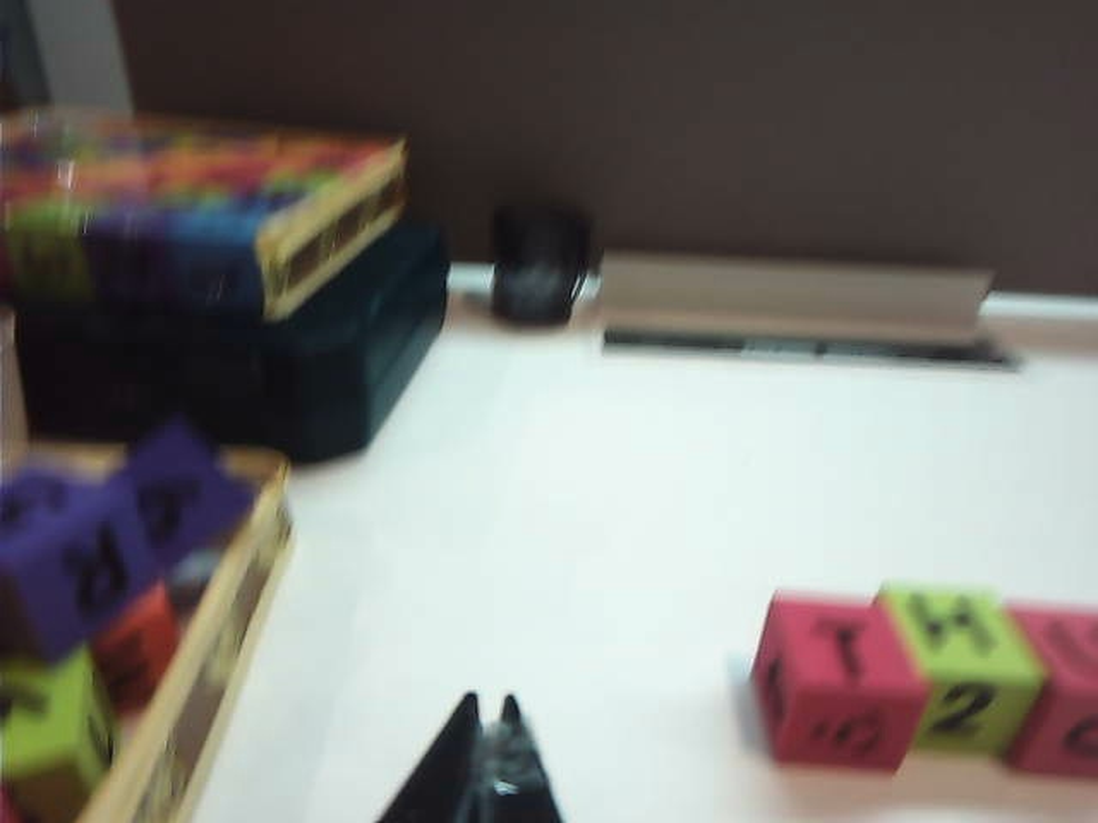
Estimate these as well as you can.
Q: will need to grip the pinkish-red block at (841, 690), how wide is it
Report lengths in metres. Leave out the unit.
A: 0.077
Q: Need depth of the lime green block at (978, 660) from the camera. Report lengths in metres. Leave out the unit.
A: 0.311
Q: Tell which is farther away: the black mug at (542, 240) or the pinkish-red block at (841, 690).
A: black mug
